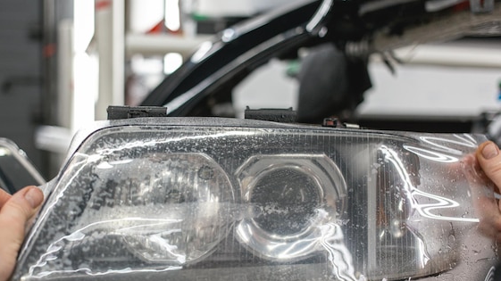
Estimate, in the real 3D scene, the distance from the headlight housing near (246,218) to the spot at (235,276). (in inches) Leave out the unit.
3.3
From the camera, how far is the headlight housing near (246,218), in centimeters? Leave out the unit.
105.3
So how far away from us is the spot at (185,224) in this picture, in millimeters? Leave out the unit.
1034
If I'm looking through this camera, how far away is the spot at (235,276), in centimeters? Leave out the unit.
100.8
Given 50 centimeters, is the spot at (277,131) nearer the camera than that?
no
